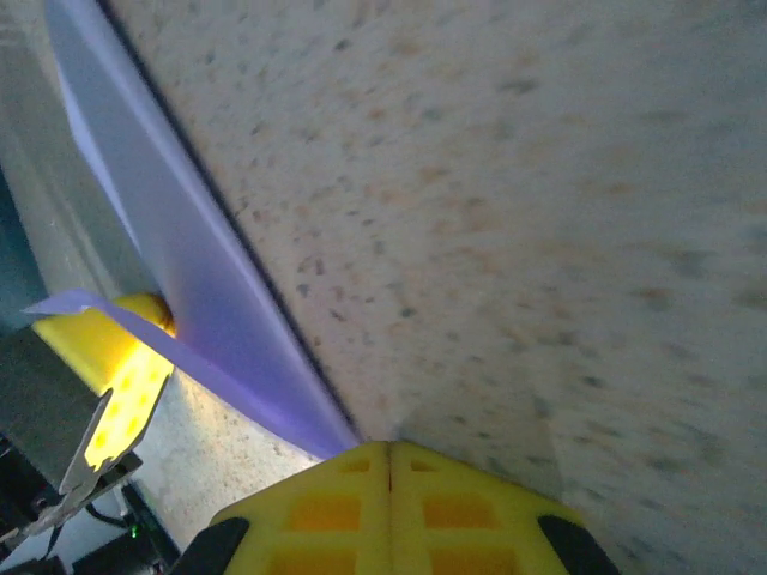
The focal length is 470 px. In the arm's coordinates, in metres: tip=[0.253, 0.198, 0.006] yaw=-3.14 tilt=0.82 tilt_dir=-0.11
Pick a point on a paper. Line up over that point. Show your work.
Paper: pixel (168, 252)
Spot straight below the gripper: (397, 463)
Error right in the picture ~ -0.109 m
Error up in the picture ~ 0.021 m
Picture right, in the arm's axes = (cos(yaw), sin(yaw)) = (cos(-3.14), sin(-3.14)) = (-1.000, -0.002)
Picture up, in the arm's axes = (-sin(yaw), cos(yaw)) = (0.002, -1.000)
Move = error right * picture right + error up * picture up = -0.109 * (-1.000, -0.002) + 0.021 * (0.002, -1.000) = (0.109, -0.021) m
Goal = tip + move = (0.253, 0.198) + (0.109, -0.021) = (0.362, 0.177) m
Distance to move = sqrt(0.109**2 + (-0.021)**2) = 0.111 m
Lined up before moving (within 0.02 m)? 0.111 >= 0.02, so no
